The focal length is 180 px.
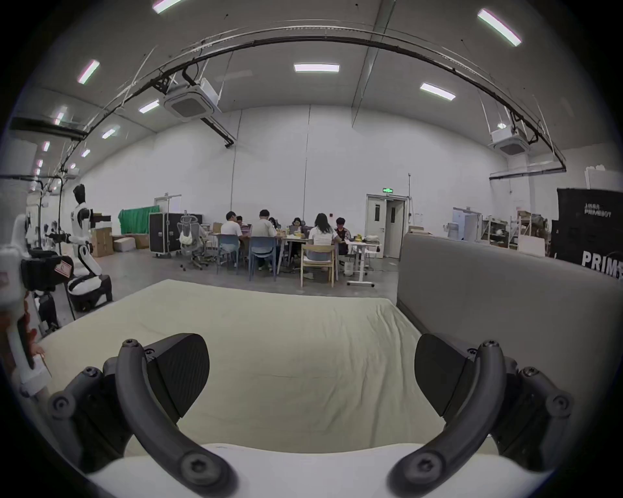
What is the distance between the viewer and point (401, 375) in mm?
538

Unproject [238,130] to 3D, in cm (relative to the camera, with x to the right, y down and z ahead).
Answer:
(-265.3, -436.2, 553.8)

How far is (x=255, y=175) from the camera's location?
5768mm

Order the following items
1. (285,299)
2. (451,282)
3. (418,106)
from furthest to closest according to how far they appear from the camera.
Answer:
(418,106) > (285,299) > (451,282)

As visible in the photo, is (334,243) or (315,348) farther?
(334,243)

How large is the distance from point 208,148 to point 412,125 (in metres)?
7.781

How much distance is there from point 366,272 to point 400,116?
236.33 inches

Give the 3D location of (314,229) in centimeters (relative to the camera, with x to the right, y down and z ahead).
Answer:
(5.7, -33.5, 301.7)

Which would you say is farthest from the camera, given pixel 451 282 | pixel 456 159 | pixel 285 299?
pixel 456 159

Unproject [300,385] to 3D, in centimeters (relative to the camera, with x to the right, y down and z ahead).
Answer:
(-3.8, 46.2, 52.1)

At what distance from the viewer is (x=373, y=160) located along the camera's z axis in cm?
557.6

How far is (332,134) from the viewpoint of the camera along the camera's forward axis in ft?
18.022

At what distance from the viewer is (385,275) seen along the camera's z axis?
3.985 m

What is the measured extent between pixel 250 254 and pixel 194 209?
4.699 m

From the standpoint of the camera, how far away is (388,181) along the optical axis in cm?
566.2

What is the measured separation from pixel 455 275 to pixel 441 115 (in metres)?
7.577

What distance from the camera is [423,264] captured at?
0.883 m

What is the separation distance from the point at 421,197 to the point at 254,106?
6937 millimetres

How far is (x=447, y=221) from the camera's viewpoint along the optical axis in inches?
227.10

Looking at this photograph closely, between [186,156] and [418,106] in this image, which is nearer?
[418,106]

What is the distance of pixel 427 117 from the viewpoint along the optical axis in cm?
486.3

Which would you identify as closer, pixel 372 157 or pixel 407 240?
pixel 407 240

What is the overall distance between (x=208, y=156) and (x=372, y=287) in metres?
6.962
